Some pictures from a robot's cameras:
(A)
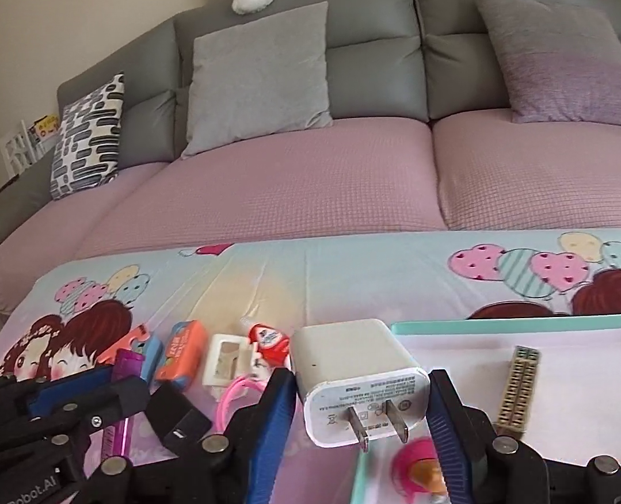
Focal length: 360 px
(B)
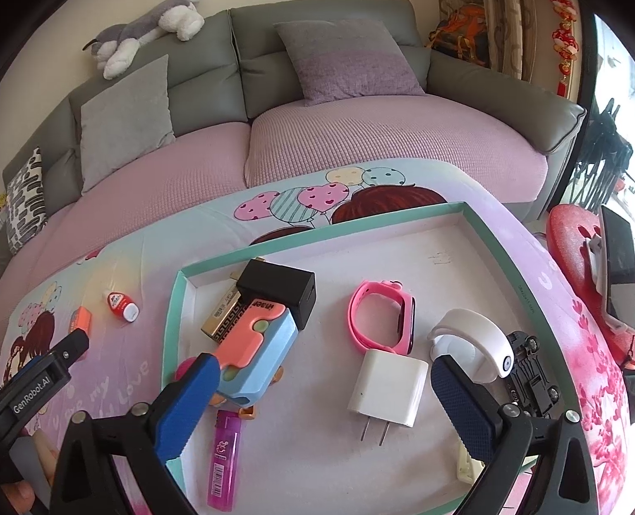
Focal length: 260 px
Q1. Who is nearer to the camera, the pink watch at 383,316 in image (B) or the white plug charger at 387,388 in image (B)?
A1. The nearer one is the white plug charger.

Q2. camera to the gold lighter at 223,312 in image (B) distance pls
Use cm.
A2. Somewhere near 18.8cm.

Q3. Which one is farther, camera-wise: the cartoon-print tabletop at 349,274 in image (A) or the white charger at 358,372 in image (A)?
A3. the cartoon-print tabletop

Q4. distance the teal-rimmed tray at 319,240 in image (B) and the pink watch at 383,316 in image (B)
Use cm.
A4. Roughly 8.7cm in a straight line.

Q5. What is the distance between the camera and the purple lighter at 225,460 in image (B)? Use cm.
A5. 12.2cm from the camera.

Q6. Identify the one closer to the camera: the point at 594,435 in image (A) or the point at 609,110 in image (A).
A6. The point at 594,435 in image (A).

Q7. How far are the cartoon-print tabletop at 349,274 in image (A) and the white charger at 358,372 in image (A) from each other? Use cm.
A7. approx 25.1cm

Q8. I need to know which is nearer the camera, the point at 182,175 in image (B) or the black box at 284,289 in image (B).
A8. The black box at 284,289 in image (B).

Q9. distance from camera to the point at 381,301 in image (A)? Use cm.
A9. 31.1cm from the camera.

